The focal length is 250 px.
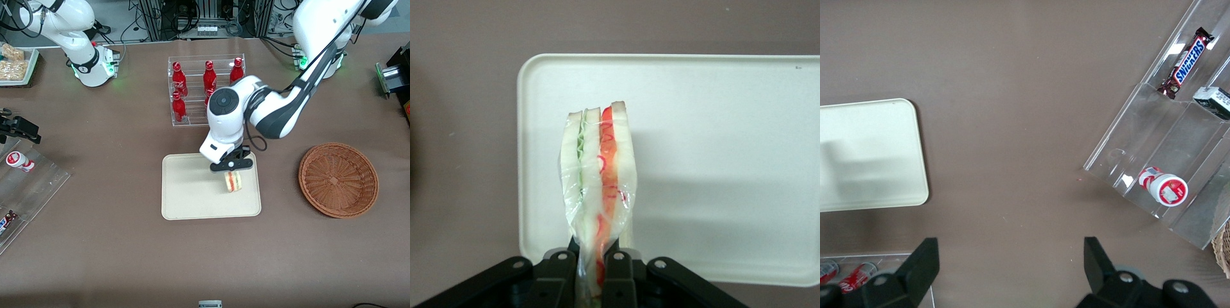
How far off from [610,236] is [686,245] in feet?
0.701

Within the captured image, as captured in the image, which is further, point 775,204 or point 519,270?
point 775,204

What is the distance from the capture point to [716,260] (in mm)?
307

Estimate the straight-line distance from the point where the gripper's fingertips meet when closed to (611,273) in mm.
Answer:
61

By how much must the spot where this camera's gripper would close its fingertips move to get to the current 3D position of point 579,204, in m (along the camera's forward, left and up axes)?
(-0.032, 0.008, 0.028)

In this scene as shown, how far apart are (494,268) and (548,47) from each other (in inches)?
10.43

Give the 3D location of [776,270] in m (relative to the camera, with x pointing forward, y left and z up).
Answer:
(0.303, -0.195, -0.138)

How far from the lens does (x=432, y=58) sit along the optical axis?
0.311 meters

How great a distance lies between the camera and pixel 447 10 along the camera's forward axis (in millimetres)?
304

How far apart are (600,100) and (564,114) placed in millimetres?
47

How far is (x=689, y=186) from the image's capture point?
30.0 cm

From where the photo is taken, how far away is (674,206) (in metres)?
0.304

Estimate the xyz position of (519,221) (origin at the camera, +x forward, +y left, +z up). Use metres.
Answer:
(0.322, 0.127, -0.083)

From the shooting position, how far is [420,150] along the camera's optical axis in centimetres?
32.3

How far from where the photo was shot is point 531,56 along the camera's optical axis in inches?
11.86

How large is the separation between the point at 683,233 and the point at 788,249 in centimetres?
12.6

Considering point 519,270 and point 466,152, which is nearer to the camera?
point 519,270

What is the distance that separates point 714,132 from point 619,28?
16.6 centimetres

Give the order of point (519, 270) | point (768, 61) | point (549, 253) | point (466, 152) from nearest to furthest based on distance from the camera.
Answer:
point (519, 270) < point (549, 253) < point (768, 61) < point (466, 152)

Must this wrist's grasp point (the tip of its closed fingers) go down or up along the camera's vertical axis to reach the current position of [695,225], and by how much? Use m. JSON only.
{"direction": "down", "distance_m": 0.031}

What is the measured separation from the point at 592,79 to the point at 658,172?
137mm

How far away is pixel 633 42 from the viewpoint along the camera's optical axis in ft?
0.953

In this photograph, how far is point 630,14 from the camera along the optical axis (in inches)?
11.33

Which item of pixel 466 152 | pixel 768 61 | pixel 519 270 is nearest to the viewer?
pixel 519 270

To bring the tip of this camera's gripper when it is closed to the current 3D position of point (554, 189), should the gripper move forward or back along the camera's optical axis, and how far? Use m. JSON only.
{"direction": "forward", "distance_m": 0.149}

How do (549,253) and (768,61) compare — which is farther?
(768,61)

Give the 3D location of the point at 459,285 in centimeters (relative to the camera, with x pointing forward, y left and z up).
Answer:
(9.5, 6.1, -4.9)
